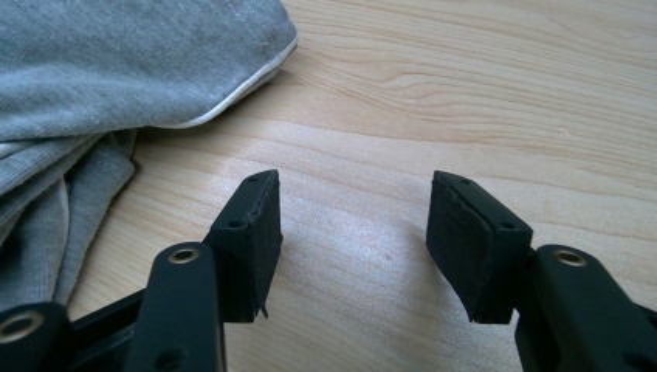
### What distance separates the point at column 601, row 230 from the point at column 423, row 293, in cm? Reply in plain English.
distance from the point at column 601, row 230 to the point at column 423, row 293 is roughly 6.7 cm

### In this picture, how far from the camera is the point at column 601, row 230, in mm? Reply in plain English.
The point at column 601, row 230 is at a depth of 113 mm.

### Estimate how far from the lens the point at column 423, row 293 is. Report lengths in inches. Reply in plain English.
In camera coordinates, the point at column 423, row 293 has a depth of 4.1 in.

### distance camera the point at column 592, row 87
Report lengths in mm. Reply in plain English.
The camera sees the point at column 592, row 87 at a depth of 148 mm.

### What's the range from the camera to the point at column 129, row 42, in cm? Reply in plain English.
In camera coordinates, the point at column 129, row 42 has a depth of 11.0 cm.

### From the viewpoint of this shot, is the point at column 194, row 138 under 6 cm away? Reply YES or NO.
NO

